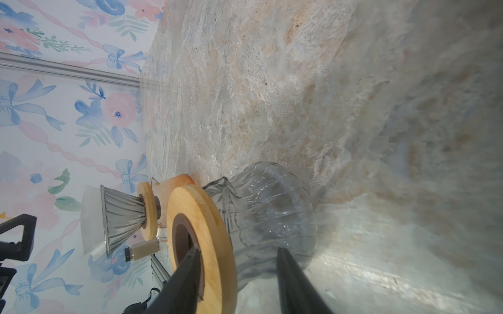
### How far in front of the tool tip does the dripper near (120, 214) sit along the approach axis, ignoring sideways offset (inches)?
5.7 in

